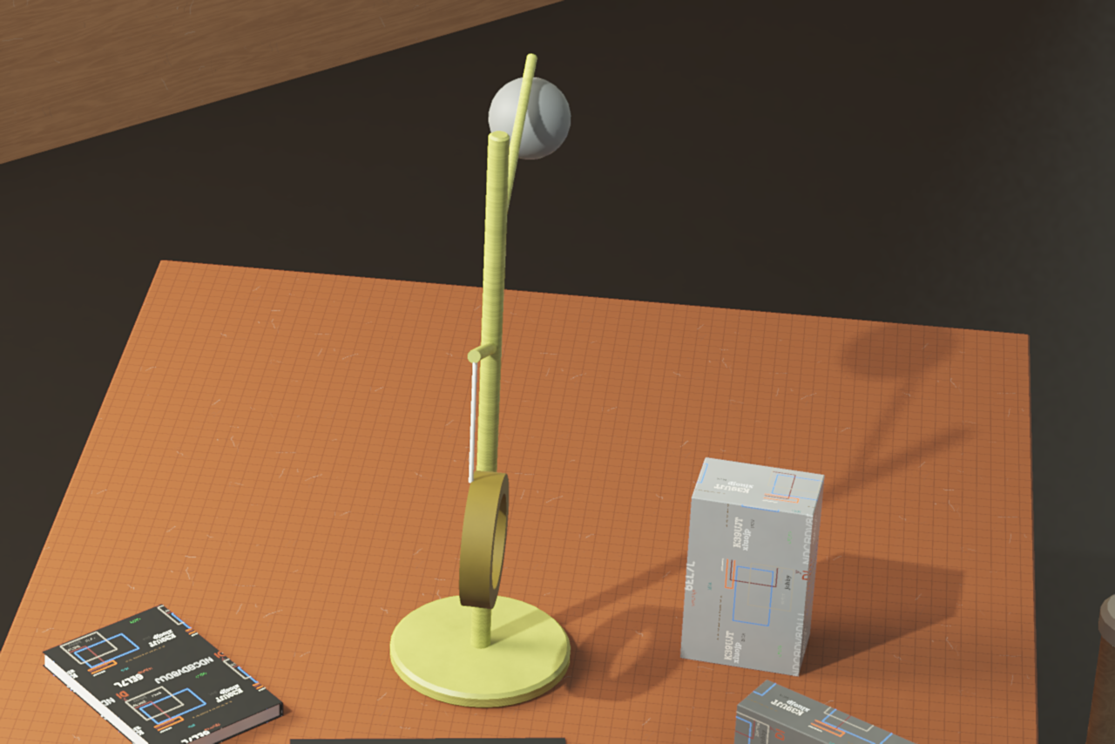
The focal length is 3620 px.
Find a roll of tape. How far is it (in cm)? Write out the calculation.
Pixel: (483, 539)
Edge pixels: (476, 606), (491, 472)
Apparent size = sqrt((491 - 476)**2 + (606 - 472)**2) = 135 px
Actual size ~ 10.5 cm
Depth = focal length * actual size / apparent size = 3620 * 10.5 / 135 = 281.6 cm
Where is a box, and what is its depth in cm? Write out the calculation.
Pixel: (751, 566)
Edge pixels: (741, 667), (760, 466)
Apparent size = sqrt((760 - 741)**2 + (667 - 466)**2) = 202 px
Actual size ~ 17.2 cm
Depth = focal length * actual size / apparent size = 3620 * 17.2 / 202 = 308.2 cm
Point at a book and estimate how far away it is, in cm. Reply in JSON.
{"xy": [161, 681], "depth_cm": 294.5}
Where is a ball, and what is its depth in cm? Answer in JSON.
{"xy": [538, 118], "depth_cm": 291.4}
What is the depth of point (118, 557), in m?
3.12
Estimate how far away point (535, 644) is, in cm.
301.3
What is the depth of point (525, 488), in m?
3.25
